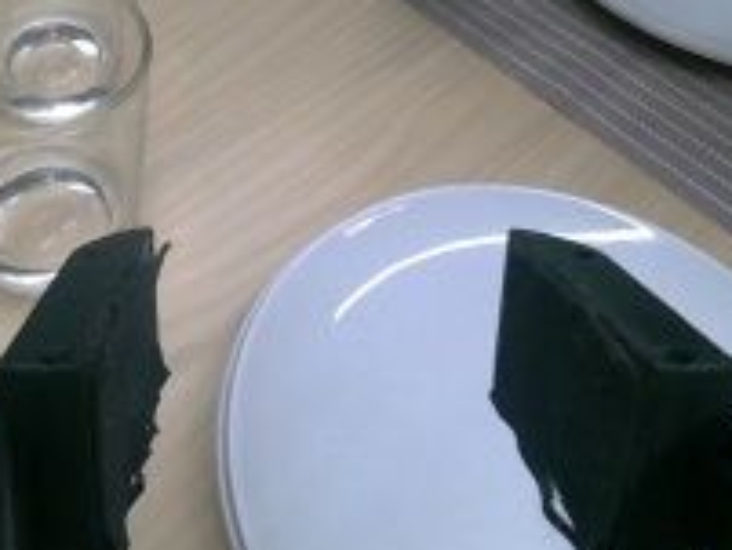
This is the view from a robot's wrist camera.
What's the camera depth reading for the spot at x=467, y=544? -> roughly 241 millimetres
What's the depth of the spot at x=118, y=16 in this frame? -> roughly 231 millimetres
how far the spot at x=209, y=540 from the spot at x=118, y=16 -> roughly 159 millimetres
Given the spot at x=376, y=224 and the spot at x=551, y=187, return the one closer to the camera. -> the spot at x=376, y=224
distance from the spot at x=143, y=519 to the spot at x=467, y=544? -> roughly 96 millimetres
